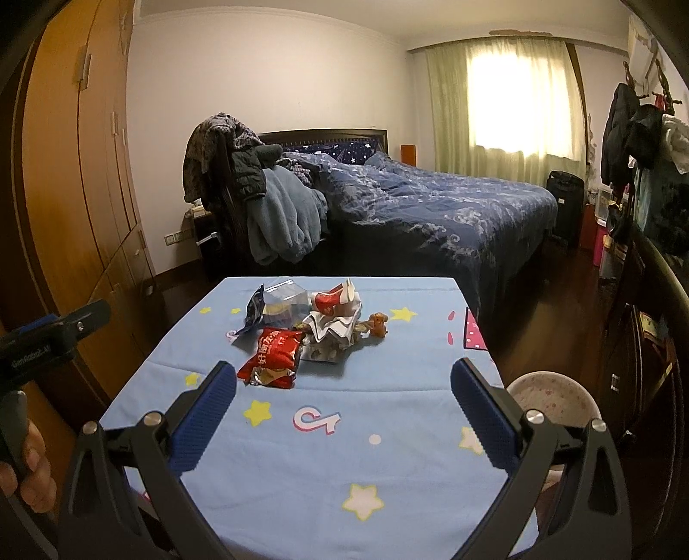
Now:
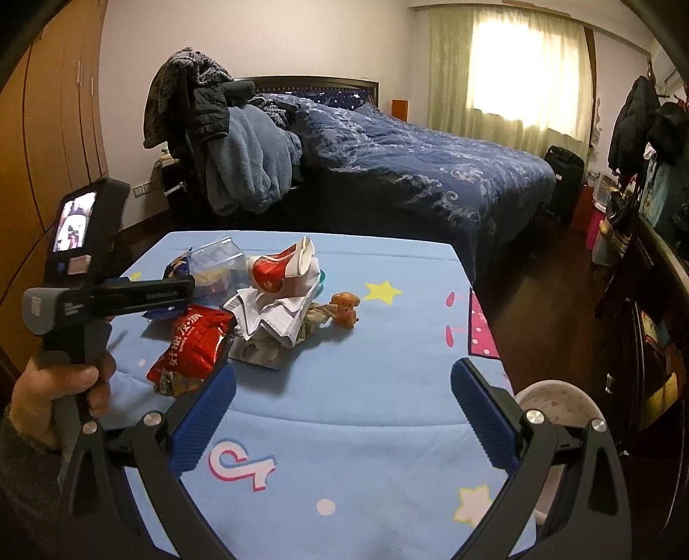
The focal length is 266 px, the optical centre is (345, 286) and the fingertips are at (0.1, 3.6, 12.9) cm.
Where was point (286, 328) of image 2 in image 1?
[344, 334]
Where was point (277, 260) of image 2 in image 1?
[329, 294]
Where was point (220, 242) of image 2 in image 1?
[286, 283]
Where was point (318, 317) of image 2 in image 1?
[362, 329]
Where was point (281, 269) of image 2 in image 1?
[336, 299]
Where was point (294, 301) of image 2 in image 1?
[346, 319]
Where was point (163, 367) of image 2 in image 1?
[253, 366]
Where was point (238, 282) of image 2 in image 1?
[298, 312]
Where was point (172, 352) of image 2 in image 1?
[261, 355]
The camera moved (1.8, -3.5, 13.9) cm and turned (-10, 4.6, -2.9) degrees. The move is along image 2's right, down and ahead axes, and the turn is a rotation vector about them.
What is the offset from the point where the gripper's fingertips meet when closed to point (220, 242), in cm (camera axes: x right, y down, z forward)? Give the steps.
Match in image 1: (286, 283)
Lens distortion: too large to triangulate
Depth by eye ≈ 29.4 cm
Right of the camera ≈ -15.2 cm
Down from the camera ≈ -5.4 cm
Offset = (right, down, depth) - fingertips = (-15.2, -5.4, 29.4) - (0.1, 3.6, 12.9) = (-15.3, -9.0, 16.5) cm
Between the fingers? no
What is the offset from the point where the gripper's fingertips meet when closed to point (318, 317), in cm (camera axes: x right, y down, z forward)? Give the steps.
Match in image 1: (362, 329)
Lens distortion: small
Corrected for the turn = (362, 329) rotated by (10, -4.6, 2.9) degrees = (339, 282)
Parallax in y = 282 - 317 = -35 px
Pixels from centre = 282 - 286 = -4 px
Depth = (focal length · move down - pixels from centre · move ahead) / parallax = (266 · (-3.5) - (-4) · 13.9) / (-35) = (-931 - (-55.6)) / (-35) = -875.4 / (-35) = 25.0 cm
Right of the camera = (x - centre x) · depth / focal length = (318 - 345) · 25.0 / 266 = -2.5 cm
Down from the camera = (y - centre y) · depth / focal length = (317 - 286) · 25.0 / 266 = 2.9 cm
Offset = (right, down, depth) - fingertips = (-2.5, 2.9, 25.0) - (0.1, 3.6, 12.9) = (-2.6, -0.7, 12.1) cm
Between the fingers? no
